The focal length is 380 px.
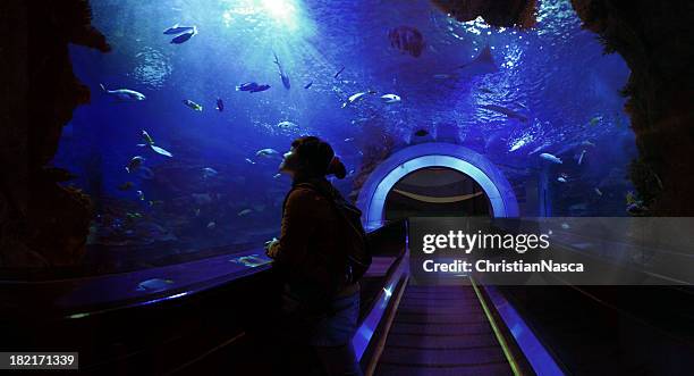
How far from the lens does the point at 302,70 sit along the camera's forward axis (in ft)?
48.9

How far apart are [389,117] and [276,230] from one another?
25819 millimetres

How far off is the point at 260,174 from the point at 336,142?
2654cm

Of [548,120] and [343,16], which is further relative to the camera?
[548,120]

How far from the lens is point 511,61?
10.6 m

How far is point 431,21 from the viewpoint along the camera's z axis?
8953 mm

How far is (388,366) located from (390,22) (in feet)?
27.4

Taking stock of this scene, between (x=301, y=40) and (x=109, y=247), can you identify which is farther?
(x=109, y=247)

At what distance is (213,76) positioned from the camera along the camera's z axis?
2795 centimetres

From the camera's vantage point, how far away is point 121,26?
1719cm

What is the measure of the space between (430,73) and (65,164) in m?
24.9

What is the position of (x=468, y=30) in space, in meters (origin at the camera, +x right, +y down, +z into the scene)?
(2.95, -3.81, 9.16)

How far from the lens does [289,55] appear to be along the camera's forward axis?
46.2 ft

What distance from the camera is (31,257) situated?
19.4 ft

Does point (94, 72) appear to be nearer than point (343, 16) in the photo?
No

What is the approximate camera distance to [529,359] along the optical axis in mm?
3051

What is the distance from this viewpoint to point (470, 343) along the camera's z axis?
3686 millimetres

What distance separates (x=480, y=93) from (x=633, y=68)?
5.78 m

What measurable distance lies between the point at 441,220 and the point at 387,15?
24.2ft

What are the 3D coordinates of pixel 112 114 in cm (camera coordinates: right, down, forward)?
(-2085, -656, 3375)

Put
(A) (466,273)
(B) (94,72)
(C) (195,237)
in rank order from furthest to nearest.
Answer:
(C) (195,237)
(B) (94,72)
(A) (466,273)

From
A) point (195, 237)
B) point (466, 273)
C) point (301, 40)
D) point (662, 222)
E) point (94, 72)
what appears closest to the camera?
point (662, 222)

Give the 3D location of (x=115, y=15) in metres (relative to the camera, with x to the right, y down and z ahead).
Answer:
(-9.69, -7.20, 15.83)
